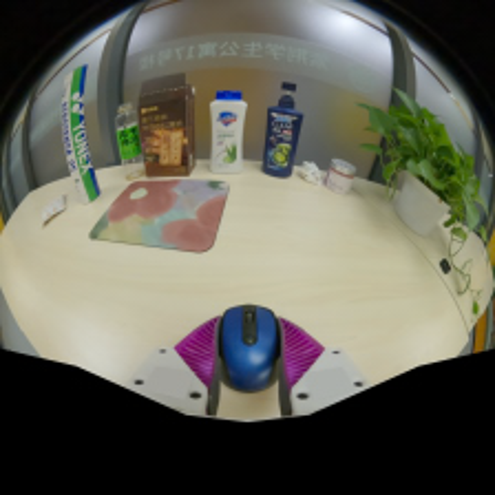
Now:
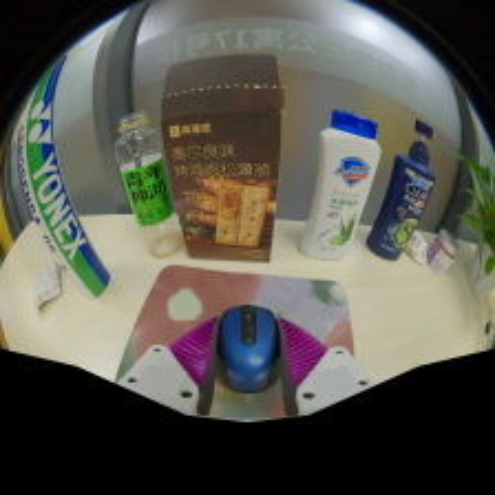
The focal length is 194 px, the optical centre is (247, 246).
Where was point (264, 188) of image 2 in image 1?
[180, 132]
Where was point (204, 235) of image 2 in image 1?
[154, 160]
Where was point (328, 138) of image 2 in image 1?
[212, 105]
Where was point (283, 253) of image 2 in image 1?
[199, 171]
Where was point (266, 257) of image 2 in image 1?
[186, 172]
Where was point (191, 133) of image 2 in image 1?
[149, 111]
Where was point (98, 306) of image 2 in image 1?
[91, 205]
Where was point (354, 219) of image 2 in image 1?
[236, 146]
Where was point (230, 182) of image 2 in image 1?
[165, 130]
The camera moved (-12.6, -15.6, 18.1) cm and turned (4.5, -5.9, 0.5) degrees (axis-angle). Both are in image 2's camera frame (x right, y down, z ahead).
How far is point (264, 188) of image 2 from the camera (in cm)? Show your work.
In image 1: (180, 132)
Lens distortion: too large to triangulate
Depth ≈ 19.3 cm
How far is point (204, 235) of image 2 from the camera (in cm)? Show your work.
In image 1: (154, 160)
Lens distortion: too large to triangulate
Depth ≈ 24.3 cm
